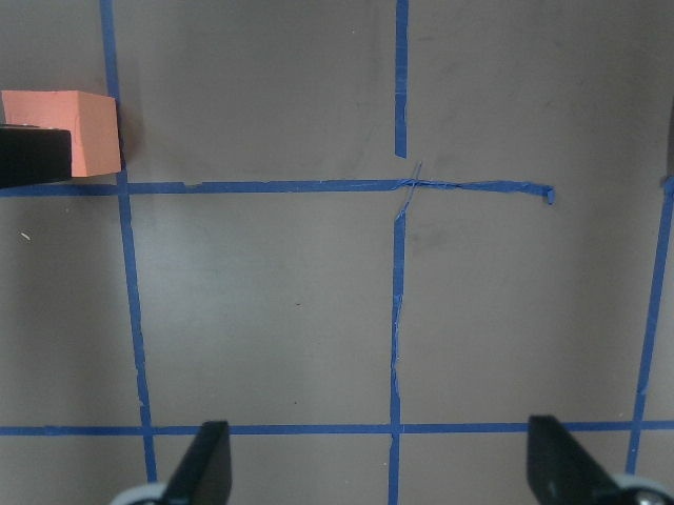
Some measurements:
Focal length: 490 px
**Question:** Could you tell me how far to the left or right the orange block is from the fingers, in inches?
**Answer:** left 8.1 inches

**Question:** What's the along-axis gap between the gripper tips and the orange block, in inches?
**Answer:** 8.9 inches

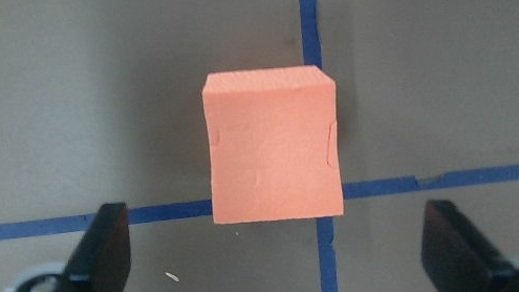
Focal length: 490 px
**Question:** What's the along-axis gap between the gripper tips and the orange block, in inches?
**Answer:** 2.8 inches

